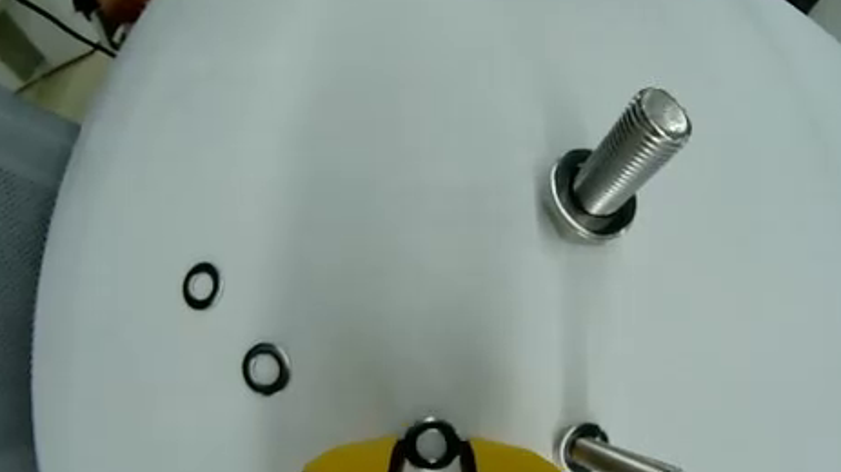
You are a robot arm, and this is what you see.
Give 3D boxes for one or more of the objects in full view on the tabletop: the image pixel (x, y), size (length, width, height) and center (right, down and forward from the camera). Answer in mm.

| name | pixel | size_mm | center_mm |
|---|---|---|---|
| silver metal bolt | [591, 193] | [32, 28, 66] | [58, -19, 111] |

